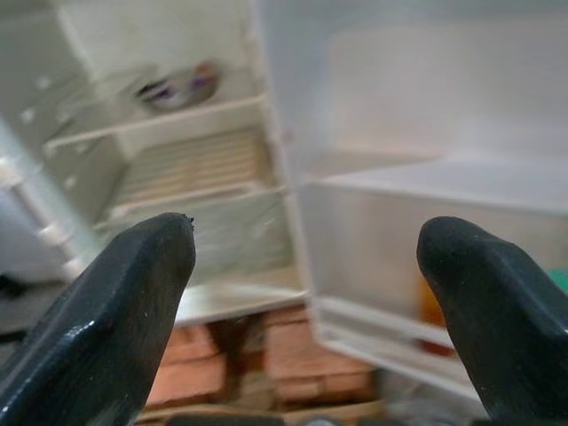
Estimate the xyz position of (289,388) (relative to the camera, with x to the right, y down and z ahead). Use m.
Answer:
(0.008, 0.365, 0.749)

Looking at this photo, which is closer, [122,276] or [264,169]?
[122,276]

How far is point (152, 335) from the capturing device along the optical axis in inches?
2.94

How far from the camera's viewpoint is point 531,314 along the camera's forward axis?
6.1 centimetres

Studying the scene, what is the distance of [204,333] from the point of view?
0.832m

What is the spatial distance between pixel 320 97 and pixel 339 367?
1.763 ft

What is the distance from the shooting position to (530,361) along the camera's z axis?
0.202ft

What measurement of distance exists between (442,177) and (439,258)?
1.039 feet

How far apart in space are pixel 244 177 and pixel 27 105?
14.58 inches

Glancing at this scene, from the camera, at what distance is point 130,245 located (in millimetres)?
73

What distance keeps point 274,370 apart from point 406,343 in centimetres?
29.5

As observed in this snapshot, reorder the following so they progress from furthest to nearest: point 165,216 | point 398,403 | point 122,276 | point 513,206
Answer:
point 398,403 → point 513,206 → point 165,216 → point 122,276

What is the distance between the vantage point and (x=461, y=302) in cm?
8.2

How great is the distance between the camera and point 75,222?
0.645 metres

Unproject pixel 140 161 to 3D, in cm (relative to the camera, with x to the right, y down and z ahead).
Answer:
(-33.8, -11.8, 84.4)

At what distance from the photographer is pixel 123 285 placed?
63 mm

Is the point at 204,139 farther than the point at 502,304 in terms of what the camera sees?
Yes

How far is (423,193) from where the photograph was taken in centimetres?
37.1

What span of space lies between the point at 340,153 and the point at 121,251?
397 millimetres

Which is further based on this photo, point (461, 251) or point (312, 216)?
point (312, 216)

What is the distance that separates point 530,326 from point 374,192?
1.129 ft

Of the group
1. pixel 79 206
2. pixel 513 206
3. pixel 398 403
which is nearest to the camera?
pixel 513 206

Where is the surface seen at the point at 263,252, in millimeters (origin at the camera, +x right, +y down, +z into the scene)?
(-51, 90, 804)
